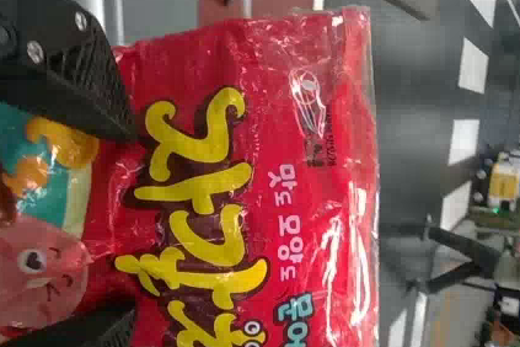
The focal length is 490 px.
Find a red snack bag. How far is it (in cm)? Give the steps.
Position in the image: (232, 219)
Edge pixels: (89, 209), (376, 209)
Span in the image = 376 − 89 = 287 px
True span ≈ 10.3 cm
Depth = focal length × true span / span in the image = 490 × 10.3 / 287 = 17.6 cm
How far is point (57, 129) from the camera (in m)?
0.15
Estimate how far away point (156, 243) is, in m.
0.16
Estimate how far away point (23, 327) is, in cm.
15.7
